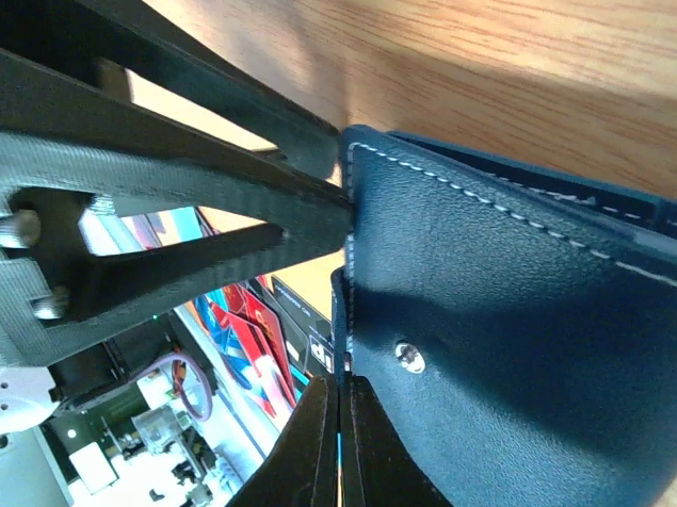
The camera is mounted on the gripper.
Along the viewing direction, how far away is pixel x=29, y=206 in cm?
7.4 centimeters
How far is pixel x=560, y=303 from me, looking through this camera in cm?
6.7 centimeters
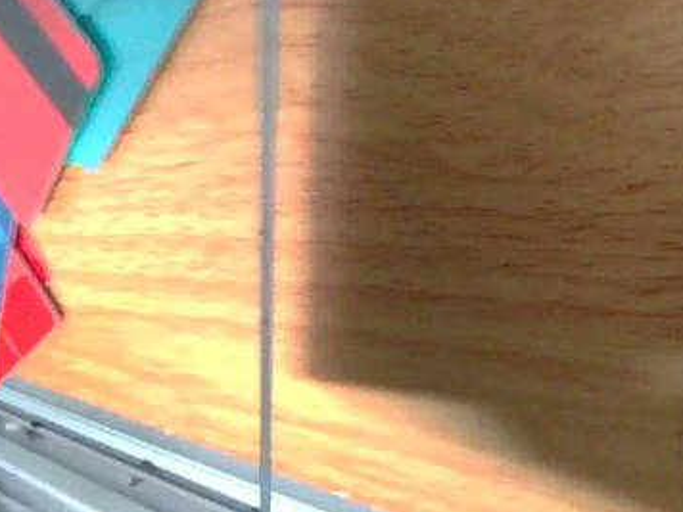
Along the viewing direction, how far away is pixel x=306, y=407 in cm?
12.8 centimeters
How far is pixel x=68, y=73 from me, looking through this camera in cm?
12.7 centimeters
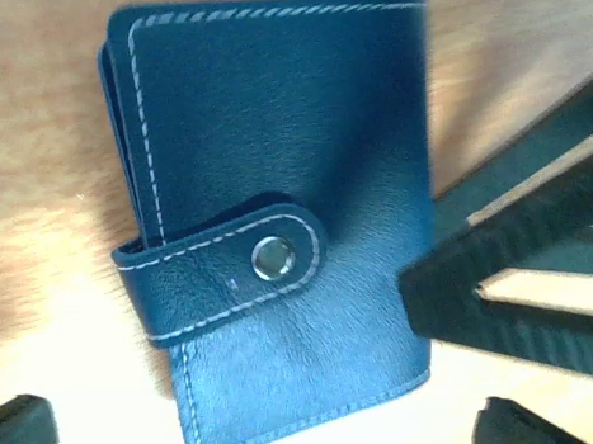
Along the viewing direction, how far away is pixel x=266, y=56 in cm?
9.9 centimeters
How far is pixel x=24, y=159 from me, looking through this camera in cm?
9.7 centimeters
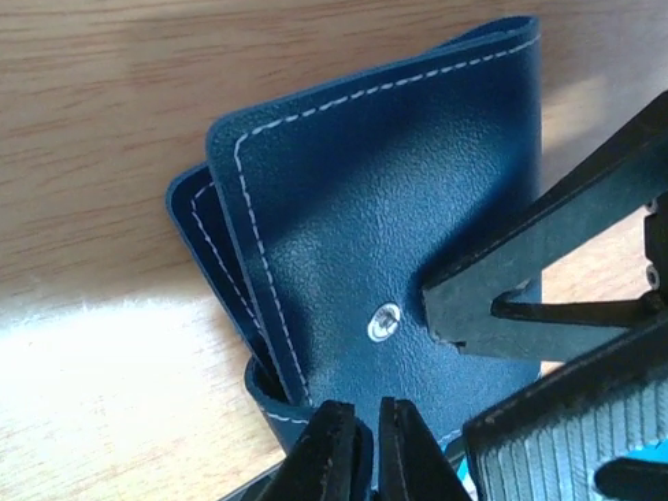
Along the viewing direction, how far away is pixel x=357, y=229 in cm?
9.6 centimeters
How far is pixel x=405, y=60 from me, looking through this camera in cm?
8.8 centimeters
